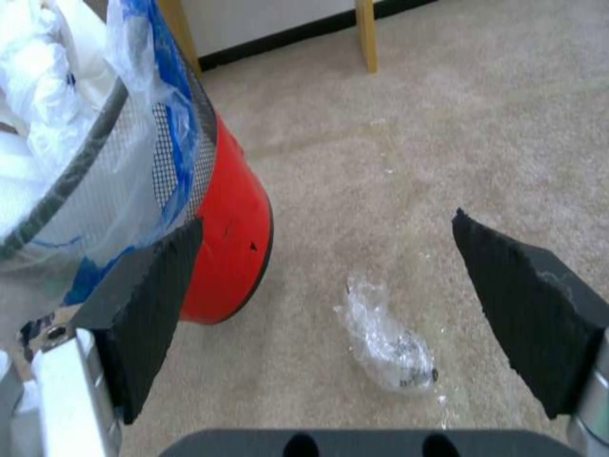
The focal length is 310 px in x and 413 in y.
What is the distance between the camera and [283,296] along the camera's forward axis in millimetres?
497

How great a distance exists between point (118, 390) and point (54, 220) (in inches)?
5.95

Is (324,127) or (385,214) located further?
(324,127)

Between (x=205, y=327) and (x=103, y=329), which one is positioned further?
(x=205, y=327)

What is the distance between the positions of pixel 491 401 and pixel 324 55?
42.38 inches

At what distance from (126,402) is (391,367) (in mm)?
294

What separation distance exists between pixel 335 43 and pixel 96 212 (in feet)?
4.050

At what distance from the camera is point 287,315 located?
473 millimetres

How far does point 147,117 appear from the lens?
0.190 metres

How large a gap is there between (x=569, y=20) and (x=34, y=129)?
1.211m

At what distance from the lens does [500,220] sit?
48.3 centimetres

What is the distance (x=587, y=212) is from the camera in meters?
0.453

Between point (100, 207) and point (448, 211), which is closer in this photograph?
point (100, 207)

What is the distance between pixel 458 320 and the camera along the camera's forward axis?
1.305 ft

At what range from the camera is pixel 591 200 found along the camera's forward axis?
1.528ft

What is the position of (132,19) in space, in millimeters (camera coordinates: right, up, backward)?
(-103, 94, -184)

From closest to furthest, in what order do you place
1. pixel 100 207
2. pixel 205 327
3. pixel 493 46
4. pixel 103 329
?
1. pixel 103 329
2. pixel 100 207
3. pixel 205 327
4. pixel 493 46

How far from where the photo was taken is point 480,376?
1.152ft

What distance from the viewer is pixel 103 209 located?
19.1cm

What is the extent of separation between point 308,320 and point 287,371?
0.066 metres

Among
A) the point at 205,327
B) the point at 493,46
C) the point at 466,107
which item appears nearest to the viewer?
the point at 205,327

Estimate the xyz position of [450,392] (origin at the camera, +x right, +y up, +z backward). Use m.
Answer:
(0.164, -0.139, -0.349)

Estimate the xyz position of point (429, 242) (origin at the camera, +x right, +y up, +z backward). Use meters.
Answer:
(0.197, -0.016, -0.490)
